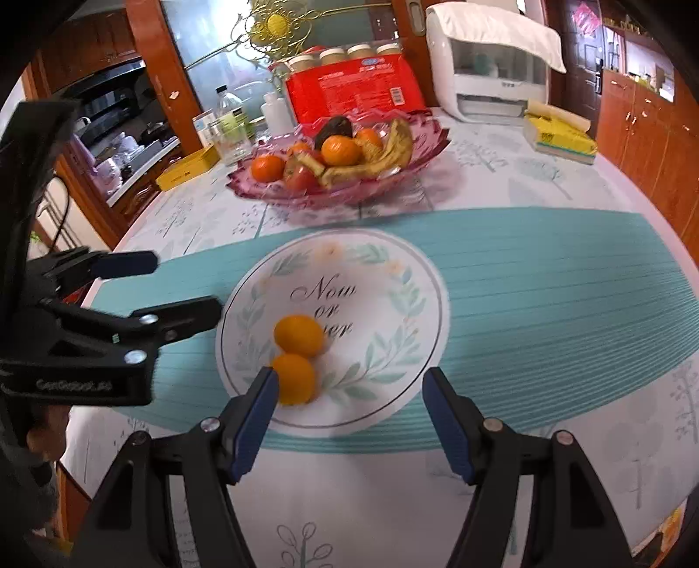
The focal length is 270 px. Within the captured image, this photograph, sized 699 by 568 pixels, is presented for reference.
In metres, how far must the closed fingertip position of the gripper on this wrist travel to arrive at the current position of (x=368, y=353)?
0.059

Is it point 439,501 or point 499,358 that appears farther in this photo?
point 499,358

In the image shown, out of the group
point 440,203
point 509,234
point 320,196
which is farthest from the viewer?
point 440,203

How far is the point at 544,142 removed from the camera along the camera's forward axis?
0.312m

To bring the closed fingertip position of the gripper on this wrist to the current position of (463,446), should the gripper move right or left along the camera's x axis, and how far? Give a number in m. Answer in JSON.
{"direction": "right", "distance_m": 0.034}

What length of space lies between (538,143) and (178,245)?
0.628 meters

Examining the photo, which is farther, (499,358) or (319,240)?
(319,240)

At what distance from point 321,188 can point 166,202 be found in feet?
1.584

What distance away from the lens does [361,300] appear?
21.7 cm

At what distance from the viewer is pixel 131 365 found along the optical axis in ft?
0.209

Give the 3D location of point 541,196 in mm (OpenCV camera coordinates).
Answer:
(243, -132, 257)

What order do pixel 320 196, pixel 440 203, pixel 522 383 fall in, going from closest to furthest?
1. pixel 522 383
2. pixel 320 196
3. pixel 440 203

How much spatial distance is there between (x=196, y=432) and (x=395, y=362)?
137 mm

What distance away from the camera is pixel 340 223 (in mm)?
284

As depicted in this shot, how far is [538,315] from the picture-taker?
0.568 ft

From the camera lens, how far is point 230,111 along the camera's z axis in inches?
19.78

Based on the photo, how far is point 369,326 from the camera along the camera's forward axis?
0.659 ft

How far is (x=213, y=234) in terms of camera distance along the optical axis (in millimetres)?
336

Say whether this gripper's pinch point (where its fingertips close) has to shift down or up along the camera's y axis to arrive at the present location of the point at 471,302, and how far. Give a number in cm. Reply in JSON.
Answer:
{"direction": "up", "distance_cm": 3.5}

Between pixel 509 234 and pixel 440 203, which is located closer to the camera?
pixel 509 234

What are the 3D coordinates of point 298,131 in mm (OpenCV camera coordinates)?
(-83, -272, 362)

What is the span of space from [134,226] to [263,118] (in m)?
0.430

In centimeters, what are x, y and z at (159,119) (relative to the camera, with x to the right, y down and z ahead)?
(-150.5, -143.1, 131.8)

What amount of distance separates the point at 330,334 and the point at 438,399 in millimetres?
119

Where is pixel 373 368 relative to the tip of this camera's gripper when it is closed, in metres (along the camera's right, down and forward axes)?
(0.015, 0.010, 0.051)

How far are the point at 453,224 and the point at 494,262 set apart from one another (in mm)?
63

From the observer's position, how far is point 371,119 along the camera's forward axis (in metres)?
0.349
